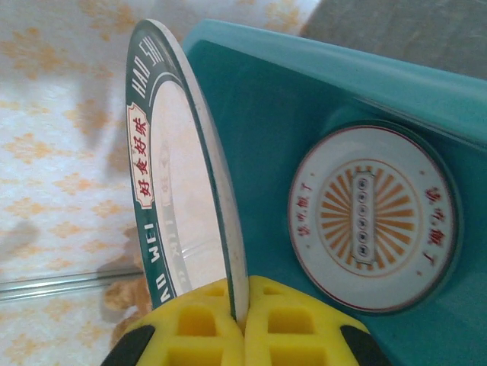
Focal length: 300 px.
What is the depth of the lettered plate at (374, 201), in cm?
26.7
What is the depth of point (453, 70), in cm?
24.3
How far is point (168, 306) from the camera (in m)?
0.07
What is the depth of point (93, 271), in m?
0.73
